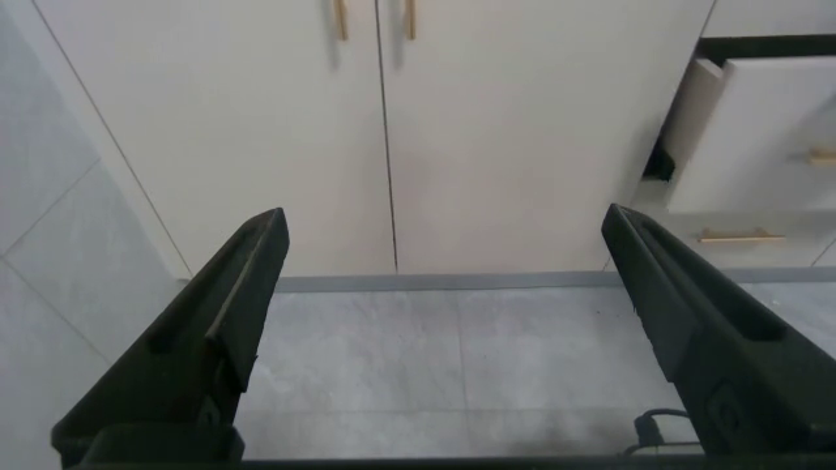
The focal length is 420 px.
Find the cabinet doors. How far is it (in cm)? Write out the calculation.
Position in the image: (497, 131)
Edges: (388, 136), (655, 136)
Span in pixels = 655 - 388 = 267 px
Physical span ~ 41.0 cm
Depth = focal length * physical span / span in pixels = 420 * 41.0 / 267 = 64.5 cm
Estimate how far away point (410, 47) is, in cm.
54.3
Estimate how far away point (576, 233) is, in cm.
79.7
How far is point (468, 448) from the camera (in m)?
0.73
